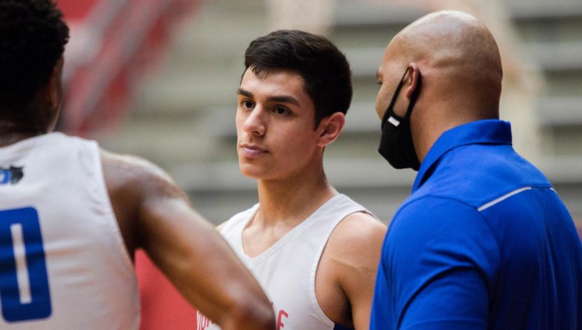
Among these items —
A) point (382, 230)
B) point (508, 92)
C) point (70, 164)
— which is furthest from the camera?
point (508, 92)

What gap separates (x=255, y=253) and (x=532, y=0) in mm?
12982

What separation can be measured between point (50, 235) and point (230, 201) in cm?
1491

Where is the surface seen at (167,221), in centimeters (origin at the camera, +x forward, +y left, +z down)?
(399, 29, 13)

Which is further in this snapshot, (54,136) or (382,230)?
(382,230)

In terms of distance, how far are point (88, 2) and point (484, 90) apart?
55.9 feet

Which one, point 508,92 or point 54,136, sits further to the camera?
point 508,92

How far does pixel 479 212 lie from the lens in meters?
4.31

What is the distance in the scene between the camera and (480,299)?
4.09 metres

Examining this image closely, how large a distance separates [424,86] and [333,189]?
5.41 ft

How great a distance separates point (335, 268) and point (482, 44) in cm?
117

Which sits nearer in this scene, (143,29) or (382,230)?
(382,230)

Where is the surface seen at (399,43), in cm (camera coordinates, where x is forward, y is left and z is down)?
(517, -33, -37)

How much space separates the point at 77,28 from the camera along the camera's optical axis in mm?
19797

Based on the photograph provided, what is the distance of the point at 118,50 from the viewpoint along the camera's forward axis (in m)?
19.3

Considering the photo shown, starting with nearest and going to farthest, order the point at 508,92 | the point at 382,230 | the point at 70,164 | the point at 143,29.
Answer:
the point at 70,164
the point at 382,230
the point at 508,92
the point at 143,29

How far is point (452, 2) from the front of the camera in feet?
54.5

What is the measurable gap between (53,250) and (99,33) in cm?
1515

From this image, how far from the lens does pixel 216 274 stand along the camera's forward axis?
3.95 m

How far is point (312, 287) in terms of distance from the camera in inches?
229

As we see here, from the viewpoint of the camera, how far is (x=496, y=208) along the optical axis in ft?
14.3

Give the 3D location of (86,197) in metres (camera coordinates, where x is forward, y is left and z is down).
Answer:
(3.95, 0.48, 0.07)

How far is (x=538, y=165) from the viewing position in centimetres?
1670
